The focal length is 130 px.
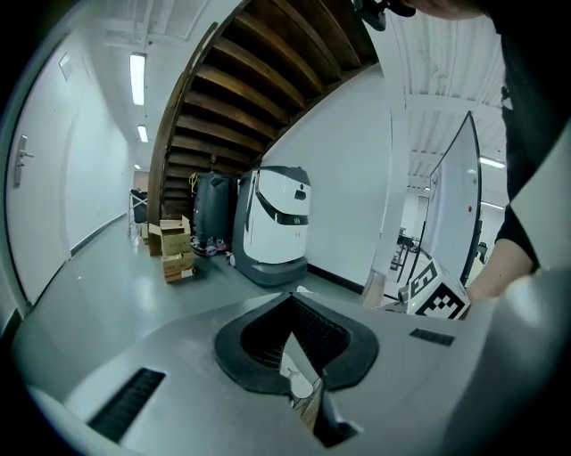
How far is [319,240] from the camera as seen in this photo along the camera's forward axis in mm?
1439

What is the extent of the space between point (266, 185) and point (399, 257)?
2.978 meters

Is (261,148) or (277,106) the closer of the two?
(277,106)

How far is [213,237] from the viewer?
161.9 cm

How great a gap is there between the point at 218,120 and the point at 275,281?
1815mm

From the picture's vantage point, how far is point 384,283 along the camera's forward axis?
1385 millimetres

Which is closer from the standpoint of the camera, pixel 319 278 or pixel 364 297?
pixel 364 297

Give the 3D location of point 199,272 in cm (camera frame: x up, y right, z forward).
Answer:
(-45.5, -89.0, 118.5)

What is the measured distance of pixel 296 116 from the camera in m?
1.401

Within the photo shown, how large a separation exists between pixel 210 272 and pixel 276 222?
2.858ft

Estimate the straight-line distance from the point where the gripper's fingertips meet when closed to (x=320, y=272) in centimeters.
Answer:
147.0

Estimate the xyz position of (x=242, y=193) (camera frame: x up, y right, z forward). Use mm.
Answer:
(341, -451, 1289)

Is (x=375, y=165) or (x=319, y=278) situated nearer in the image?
(x=375, y=165)

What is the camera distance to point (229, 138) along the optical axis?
140.2 cm

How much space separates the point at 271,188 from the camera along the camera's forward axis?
42.05 inches

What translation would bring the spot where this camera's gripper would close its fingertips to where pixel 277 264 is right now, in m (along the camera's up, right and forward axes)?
(-0.276, -0.097, 1.037)

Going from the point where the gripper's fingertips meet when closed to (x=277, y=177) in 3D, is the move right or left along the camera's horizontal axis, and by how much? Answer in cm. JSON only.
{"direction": "left", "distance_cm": 8.3}

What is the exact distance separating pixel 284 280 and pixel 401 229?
2837mm

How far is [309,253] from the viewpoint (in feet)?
5.027

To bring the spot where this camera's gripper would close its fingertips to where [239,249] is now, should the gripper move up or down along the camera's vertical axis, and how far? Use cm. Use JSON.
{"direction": "down", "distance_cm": 17.0}

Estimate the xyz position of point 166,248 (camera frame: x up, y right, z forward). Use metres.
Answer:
(-0.191, -1.069, 0.946)

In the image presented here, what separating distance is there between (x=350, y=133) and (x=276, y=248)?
4.487ft

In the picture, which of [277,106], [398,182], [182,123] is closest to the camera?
[182,123]

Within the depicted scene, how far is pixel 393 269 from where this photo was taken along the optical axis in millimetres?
2511

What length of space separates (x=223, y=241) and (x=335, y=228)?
145.1 centimetres

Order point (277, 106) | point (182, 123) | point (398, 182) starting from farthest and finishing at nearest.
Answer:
point (398, 182)
point (277, 106)
point (182, 123)

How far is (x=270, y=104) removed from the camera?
3.923 ft
